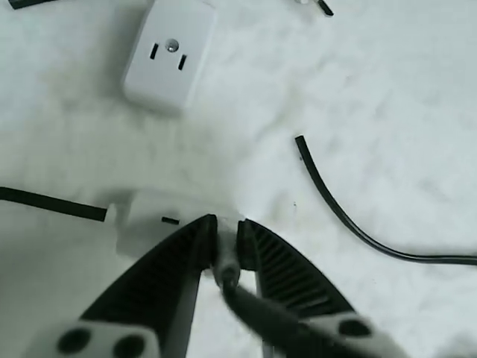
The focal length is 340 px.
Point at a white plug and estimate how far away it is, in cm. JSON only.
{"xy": [173, 42], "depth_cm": 13.9}
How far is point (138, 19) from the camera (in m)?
0.138
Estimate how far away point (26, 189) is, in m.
0.132
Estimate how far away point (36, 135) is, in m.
0.133
